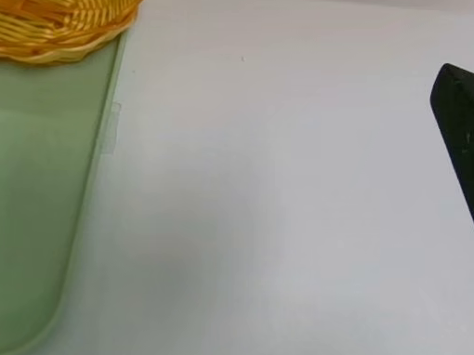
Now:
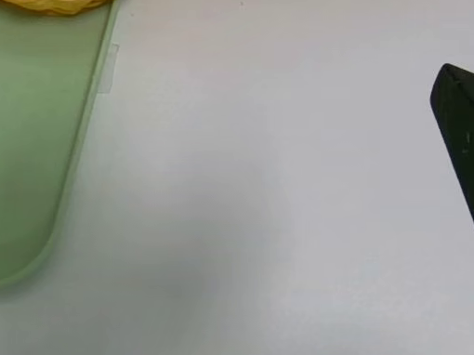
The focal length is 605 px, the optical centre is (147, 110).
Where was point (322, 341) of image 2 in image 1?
out of view
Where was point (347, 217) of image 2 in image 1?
[350, 277]
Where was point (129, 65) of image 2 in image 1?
[133, 123]
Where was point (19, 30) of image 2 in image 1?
[24, 88]
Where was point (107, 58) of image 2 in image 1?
[111, 115]
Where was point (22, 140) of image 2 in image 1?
[30, 202]
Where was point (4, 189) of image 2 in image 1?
[13, 252]
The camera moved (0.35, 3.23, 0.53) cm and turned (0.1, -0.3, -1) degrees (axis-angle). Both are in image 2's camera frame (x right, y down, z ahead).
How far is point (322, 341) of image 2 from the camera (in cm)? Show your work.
Match in image 1: out of view, so can't triangulate
Depth ~ 25.8 cm
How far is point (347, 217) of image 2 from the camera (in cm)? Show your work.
Match in image 1: (350, 277)
Lens distortion: small
Corrected for the turn = (350, 277) rotated by (-0.1, 0.3, 1) degrees = (351, 282)
Shift in y = 282 - 217 = 65 px
Pixels from centre = 282 - 110 = 172 px
Depth = (focal length * move down - pixels from centre * move ahead) / shift = (605 * 3.23 - 172 * 0.53) / 65 = (1954.15 - 91.16) / 65 = 1862.99 / 65 = 28.7 cm
